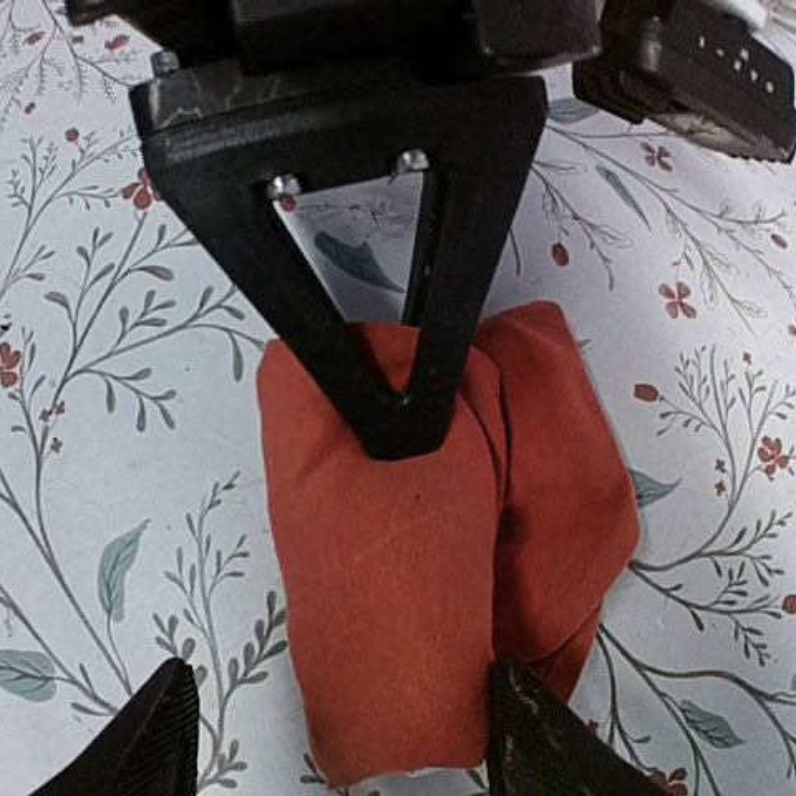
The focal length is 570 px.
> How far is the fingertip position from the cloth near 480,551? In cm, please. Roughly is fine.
4
